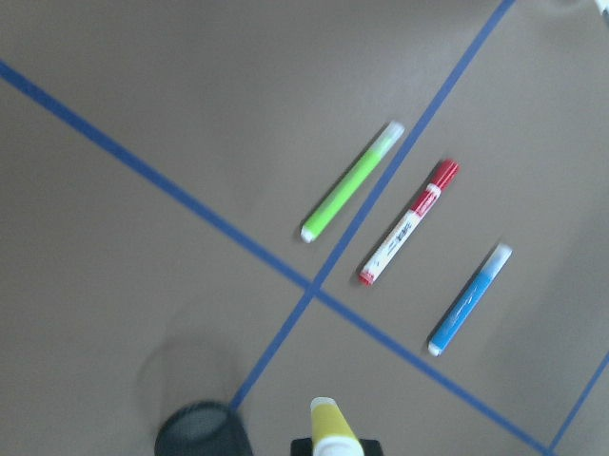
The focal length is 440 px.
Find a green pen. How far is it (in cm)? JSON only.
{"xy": [316, 223], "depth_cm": 39.7}
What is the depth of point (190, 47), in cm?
35.1
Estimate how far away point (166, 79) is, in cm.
35.0
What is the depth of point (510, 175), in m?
0.464
